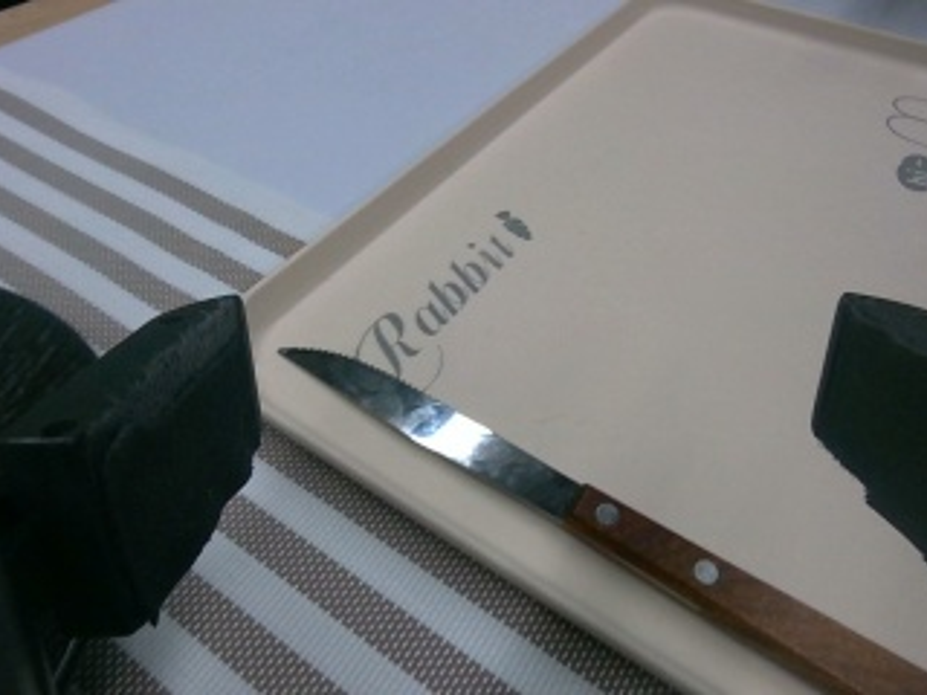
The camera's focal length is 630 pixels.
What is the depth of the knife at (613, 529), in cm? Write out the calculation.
Real size ≈ 1.4 cm
Endpoints: (601, 550), (627, 505)
Apparent size = √((627 − 601)² + (550 − 505)²) = 52 px
Distance = focal length × real size / apparent size = 630 × 1.4 / 52 = 17.0 cm
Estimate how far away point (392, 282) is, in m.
0.233
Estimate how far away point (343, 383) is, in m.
0.202
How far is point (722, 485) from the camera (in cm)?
18.4
